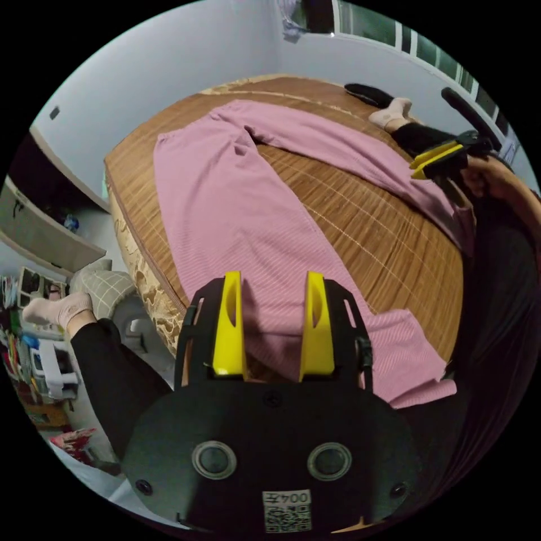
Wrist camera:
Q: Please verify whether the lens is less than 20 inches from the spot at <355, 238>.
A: Yes.
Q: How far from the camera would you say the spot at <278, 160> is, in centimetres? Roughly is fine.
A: 30
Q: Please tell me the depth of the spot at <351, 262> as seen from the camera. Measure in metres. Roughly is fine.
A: 0.23
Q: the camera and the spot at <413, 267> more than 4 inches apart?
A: Yes.
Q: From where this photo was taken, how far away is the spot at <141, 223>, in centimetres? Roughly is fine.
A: 27
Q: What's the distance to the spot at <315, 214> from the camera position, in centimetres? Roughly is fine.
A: 25
